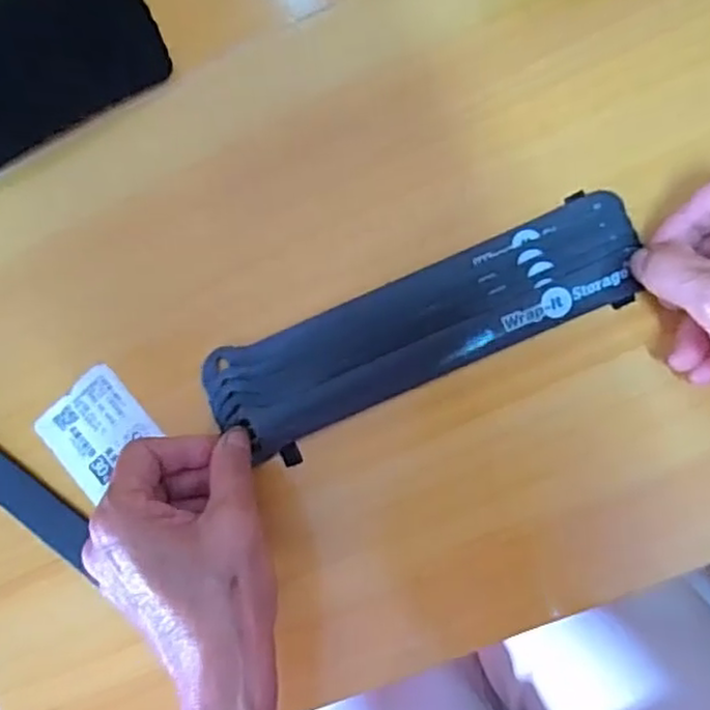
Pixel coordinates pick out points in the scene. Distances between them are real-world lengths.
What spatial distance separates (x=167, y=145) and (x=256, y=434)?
140 millimetres

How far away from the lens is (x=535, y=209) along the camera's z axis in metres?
0.329

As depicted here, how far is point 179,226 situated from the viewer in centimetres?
33.4

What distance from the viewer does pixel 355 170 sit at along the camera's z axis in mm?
330

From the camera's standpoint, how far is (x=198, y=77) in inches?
13.37

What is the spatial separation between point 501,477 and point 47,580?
223 mm

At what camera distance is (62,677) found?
33.3 cm

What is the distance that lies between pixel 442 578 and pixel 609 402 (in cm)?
10.5

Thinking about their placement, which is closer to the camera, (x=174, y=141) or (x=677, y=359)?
(x=677, y=359)

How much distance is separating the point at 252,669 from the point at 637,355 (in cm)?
20.4

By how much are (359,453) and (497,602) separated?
3.43 inches

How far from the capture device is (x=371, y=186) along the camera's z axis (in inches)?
13.00

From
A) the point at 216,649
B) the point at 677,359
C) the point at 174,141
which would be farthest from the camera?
the point at 174,141

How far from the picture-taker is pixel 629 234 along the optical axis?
1.054 ft

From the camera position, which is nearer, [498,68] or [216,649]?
[216,649]

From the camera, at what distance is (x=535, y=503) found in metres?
0.315

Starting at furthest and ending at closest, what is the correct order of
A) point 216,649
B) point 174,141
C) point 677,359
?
point 174,141, point 677,359, point 216,649

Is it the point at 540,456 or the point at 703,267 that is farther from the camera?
the point at 540,456

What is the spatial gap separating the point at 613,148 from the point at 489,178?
5.3 cm

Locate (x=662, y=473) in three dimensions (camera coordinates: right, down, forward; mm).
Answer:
(129, 50, 312)

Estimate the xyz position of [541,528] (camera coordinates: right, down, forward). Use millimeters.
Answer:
(80, 75, 313)

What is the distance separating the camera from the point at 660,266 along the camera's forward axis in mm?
285

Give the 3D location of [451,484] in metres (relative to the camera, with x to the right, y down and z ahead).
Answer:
(0.042, 0.057, 0.319)
